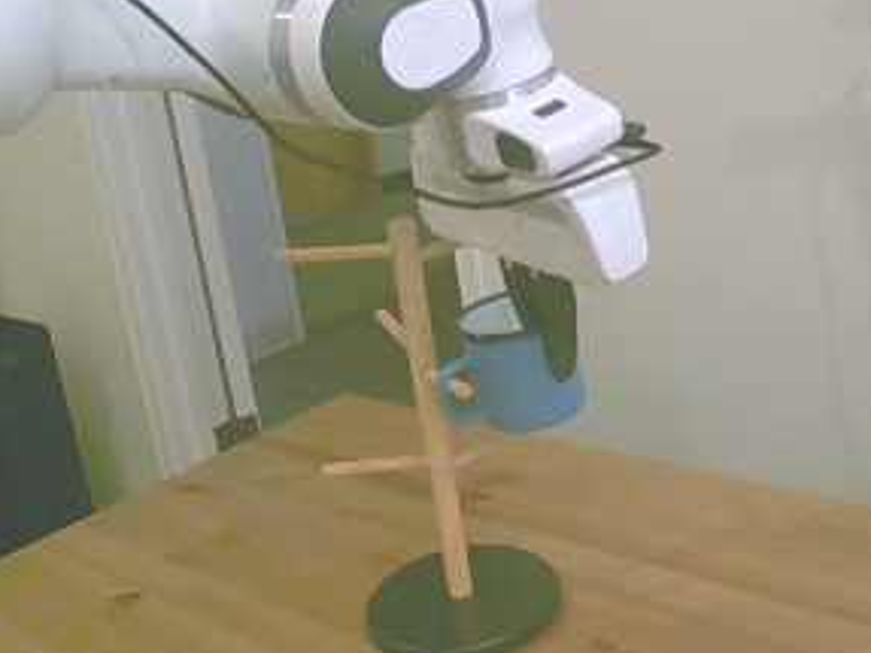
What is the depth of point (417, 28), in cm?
63.8
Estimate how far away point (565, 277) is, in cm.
79.7
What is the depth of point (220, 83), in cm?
70.0
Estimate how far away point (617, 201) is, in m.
0.708
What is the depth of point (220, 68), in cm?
69.4
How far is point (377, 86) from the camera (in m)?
0.632
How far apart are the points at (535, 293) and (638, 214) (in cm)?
11.3
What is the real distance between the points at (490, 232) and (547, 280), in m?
0.051
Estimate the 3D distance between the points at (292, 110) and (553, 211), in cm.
16.7
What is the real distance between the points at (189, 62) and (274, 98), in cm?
5.6
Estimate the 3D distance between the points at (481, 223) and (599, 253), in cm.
12.1
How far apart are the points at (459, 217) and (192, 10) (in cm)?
22.7
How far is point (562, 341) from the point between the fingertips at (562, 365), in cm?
2.7
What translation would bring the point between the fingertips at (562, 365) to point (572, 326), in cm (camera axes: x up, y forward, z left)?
2.9, -2.0, -0.6
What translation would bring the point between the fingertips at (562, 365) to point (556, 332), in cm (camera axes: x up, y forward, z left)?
2.5, -2.8, 0.5
